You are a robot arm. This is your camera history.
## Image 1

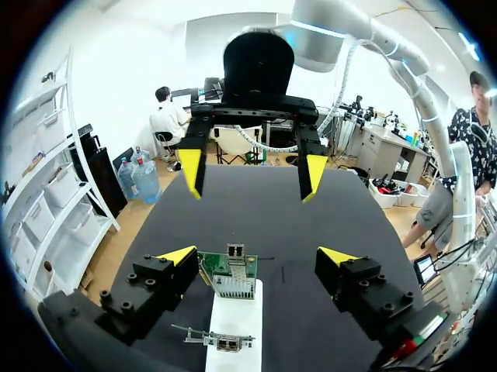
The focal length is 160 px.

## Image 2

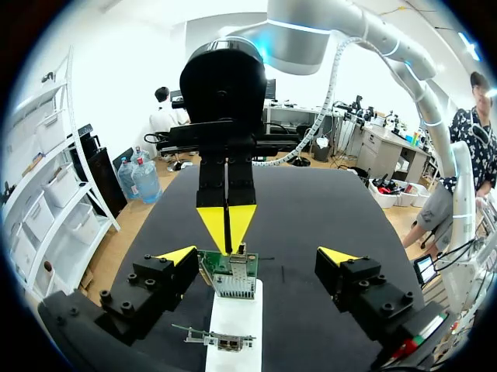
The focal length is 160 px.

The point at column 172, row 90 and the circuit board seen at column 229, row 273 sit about 3.441 m from each other.
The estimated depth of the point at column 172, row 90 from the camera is 2.435 m.
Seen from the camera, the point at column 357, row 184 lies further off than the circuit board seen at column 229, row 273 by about 0.346 m.
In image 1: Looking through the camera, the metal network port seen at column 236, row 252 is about 0.140 m away.
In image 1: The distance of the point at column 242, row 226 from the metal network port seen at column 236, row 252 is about 0.229 m.
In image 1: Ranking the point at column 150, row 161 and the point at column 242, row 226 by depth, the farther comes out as the point at column 150, row 161.
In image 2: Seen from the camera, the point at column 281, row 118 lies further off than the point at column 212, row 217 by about 2.372 m.
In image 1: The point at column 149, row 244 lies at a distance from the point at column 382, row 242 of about 0.566 m.
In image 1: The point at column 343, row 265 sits 0.077 m from the camera.
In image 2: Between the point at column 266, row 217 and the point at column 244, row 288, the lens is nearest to the point at column 244, row 288.
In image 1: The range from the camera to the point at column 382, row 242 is 0.305 m.
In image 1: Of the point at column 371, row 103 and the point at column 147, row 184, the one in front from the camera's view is the point at column 147, row 184.
